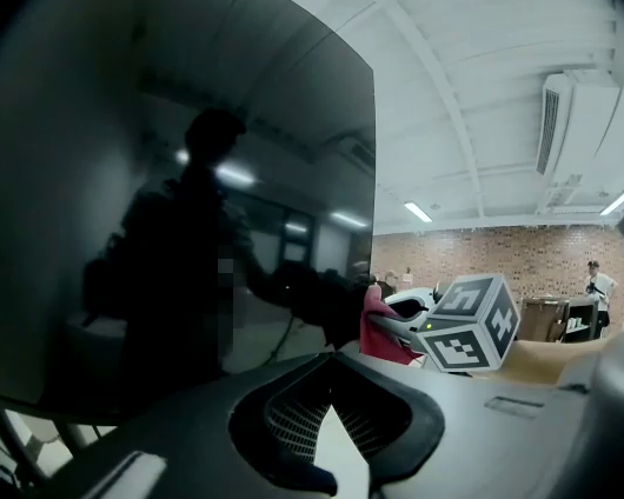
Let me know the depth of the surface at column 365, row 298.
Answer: Approx. 0.29 metres
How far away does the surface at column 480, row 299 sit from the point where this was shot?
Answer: Approx. 0.11 metres
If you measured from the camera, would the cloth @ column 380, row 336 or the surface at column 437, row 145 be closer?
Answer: The cloth @ column 380, row 336
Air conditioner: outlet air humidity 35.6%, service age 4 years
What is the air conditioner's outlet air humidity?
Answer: The air conditioner's outlet air humidity is 35.6%.
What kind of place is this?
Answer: It is a large indoor room with a white ceiling and a brick-patterned far wall.
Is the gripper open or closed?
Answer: The gripper's jaws look open, with a gap between them.
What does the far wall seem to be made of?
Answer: The far wall seems to be made of brick.
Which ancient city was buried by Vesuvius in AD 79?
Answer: Pompeii was buried when Vesuvius erupted in AD 79.
